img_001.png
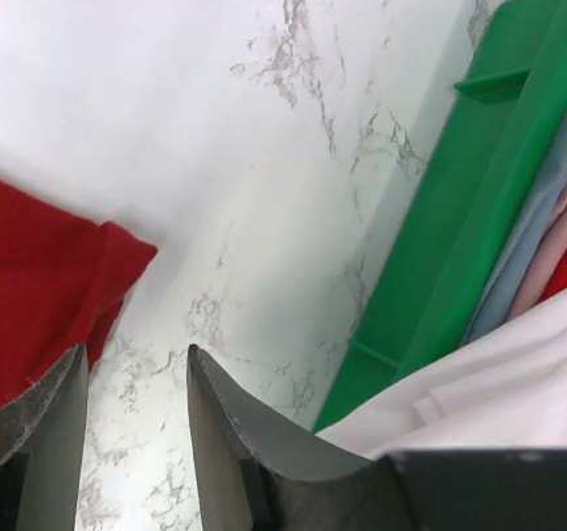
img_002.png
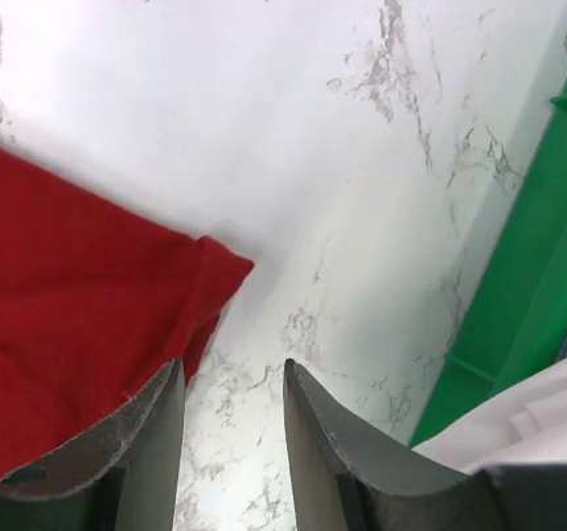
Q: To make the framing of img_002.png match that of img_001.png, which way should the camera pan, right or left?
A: right
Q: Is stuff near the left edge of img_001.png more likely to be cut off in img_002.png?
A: no
